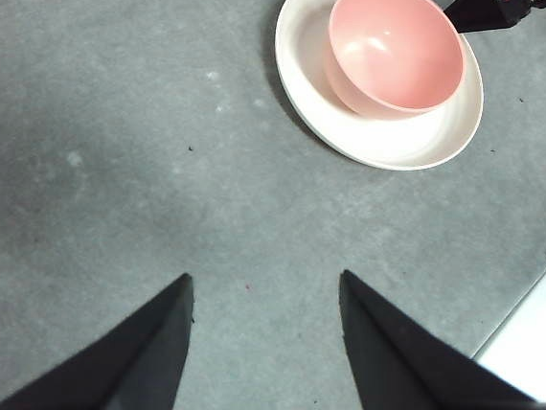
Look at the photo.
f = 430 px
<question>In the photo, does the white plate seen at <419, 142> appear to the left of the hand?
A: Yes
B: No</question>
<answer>B</answer>
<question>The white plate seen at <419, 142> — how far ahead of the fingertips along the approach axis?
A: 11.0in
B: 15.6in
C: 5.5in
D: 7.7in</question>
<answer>A</answer>
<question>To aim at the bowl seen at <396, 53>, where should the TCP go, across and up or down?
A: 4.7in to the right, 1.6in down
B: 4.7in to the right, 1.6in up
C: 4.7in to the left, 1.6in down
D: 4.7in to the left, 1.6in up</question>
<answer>B</answer>
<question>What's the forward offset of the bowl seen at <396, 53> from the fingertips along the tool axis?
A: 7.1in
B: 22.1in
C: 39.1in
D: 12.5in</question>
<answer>D</answer>
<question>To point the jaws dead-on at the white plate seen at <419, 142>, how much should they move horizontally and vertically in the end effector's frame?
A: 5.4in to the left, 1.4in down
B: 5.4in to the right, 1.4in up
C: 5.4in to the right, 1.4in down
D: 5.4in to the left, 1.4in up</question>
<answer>C</answer>
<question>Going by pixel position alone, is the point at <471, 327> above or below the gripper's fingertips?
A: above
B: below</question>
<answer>B</answer>
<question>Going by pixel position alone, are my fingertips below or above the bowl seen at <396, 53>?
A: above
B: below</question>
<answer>B</answer>
